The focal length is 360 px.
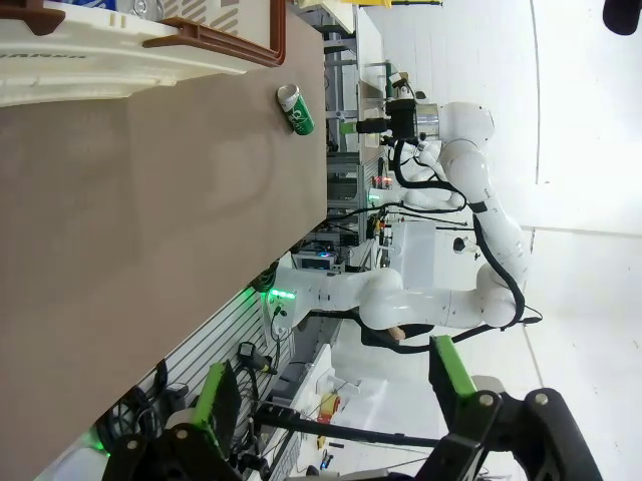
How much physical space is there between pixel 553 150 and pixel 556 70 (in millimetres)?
961

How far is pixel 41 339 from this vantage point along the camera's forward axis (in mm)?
282

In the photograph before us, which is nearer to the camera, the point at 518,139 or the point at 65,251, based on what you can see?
the point at 65,251

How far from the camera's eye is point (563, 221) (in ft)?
11.921

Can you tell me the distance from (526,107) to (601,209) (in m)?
1.551

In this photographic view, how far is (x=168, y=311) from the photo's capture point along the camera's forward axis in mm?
515

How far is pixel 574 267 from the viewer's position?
3.697 metres

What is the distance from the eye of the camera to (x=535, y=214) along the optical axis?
3746 mm

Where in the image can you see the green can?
(296,111)

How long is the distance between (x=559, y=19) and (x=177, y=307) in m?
4.762

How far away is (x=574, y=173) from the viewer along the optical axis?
11.217 feet

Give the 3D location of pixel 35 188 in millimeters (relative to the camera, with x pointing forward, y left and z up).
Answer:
(271, 265, 56)

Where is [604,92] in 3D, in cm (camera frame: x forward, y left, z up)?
(299.5, -339.9, 182.7)

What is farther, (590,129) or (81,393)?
(590,129)

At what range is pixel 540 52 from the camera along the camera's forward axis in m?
3.152

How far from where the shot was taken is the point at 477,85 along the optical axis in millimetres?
3529

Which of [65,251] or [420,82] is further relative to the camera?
[420,82]

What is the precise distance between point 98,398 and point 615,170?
192.58 inches
